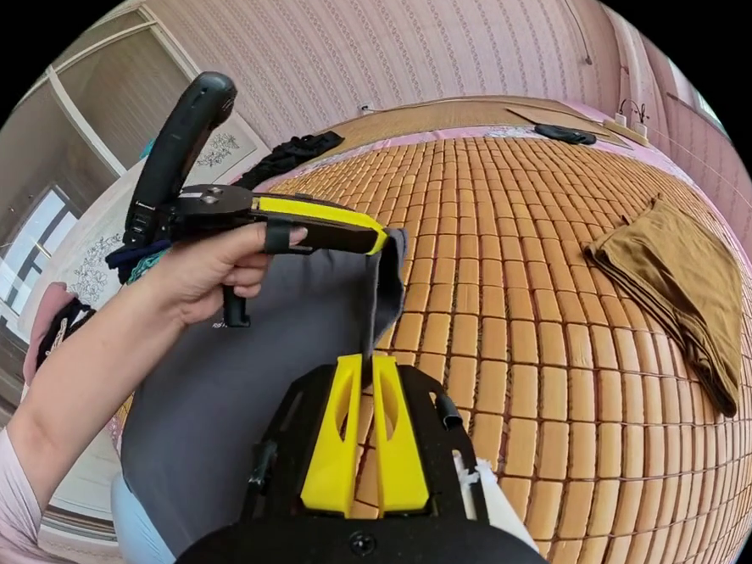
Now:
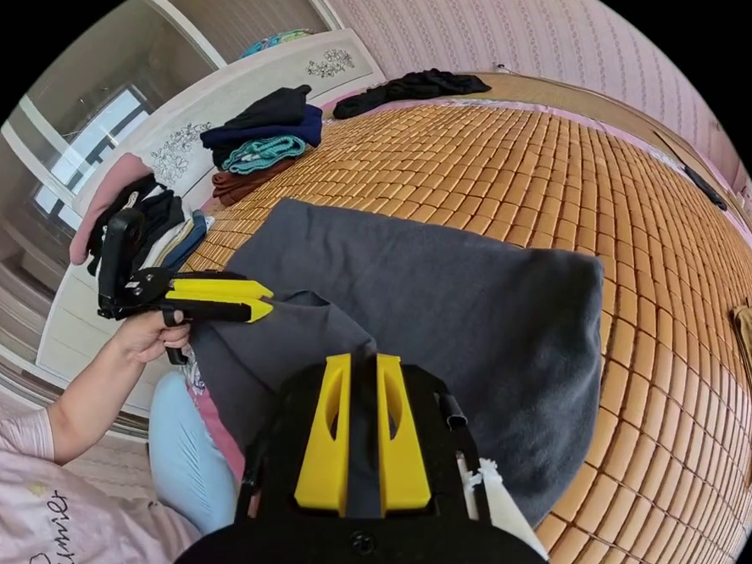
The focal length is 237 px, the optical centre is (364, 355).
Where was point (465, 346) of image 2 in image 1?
[242, 417]
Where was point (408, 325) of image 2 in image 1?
[218, 409]
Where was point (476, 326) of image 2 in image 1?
[249, 400]
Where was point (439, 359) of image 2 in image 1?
[231, 430]
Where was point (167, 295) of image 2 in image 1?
moved
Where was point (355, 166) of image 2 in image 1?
hidden
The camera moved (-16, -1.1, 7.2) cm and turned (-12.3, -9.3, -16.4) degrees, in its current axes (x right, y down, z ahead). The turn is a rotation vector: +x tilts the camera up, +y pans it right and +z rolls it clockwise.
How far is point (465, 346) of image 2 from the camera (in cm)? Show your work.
In image 1: (242, 417)
Lens distortion: too large to triangulate
Depth by eye: about 16.0 cm
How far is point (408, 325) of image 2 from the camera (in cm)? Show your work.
In image 1: (218, 409)
Lens distortion: too large to triangulate
Depth by eye: about 18.6 cm
